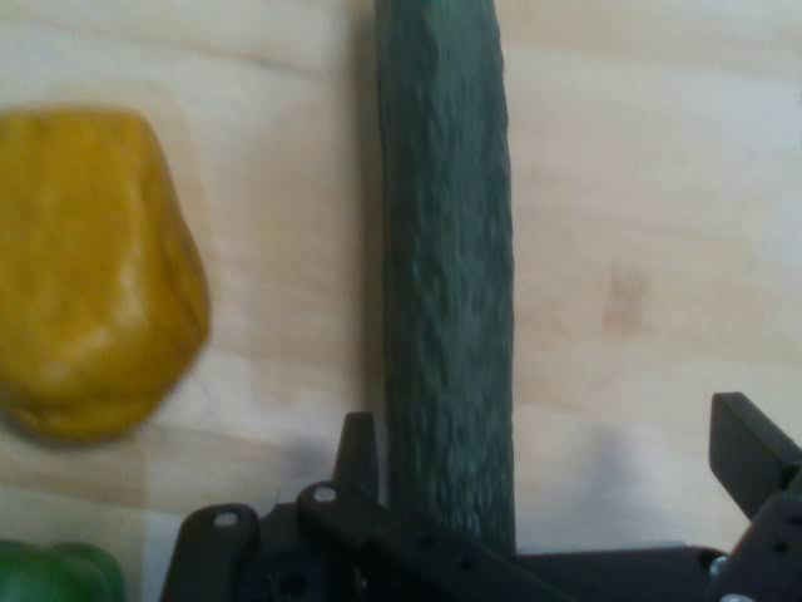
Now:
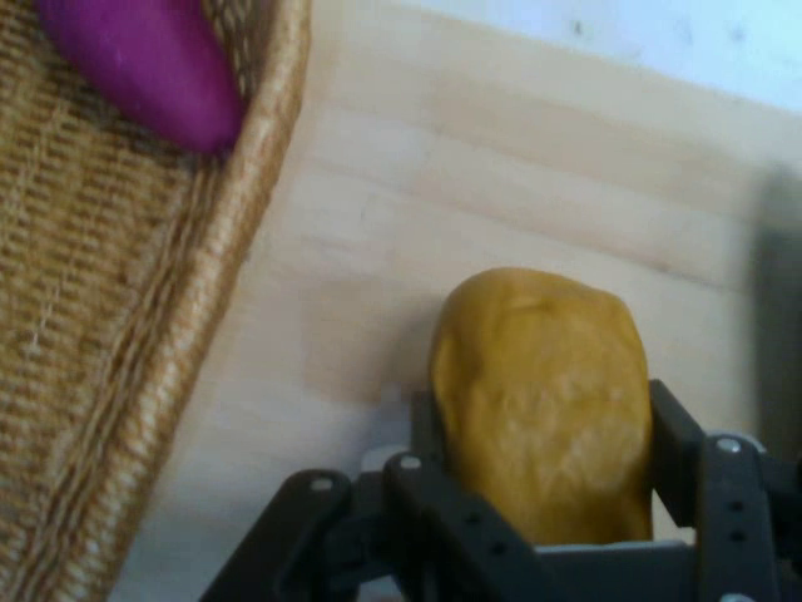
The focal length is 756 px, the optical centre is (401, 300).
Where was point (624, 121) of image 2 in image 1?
out of view
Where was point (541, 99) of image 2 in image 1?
out of view
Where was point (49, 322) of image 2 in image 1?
out of view
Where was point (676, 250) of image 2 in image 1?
[274, 46]
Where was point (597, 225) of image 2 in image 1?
[196, 31]
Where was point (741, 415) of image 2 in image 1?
[340, 191]
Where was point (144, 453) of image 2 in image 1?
out of view
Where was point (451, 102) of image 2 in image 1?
out of view
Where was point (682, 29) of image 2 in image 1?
out of view
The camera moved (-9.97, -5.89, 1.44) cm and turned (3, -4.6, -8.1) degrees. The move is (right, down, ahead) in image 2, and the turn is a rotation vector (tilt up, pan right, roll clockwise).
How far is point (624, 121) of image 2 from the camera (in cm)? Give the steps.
In image 1: out of view, so can't triangulate
Estimated depth ≈ 26.1 cm
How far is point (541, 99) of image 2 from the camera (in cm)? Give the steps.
In image 1: out of view, so can't triangulate
Estimated depth ≈ 26.3 cm
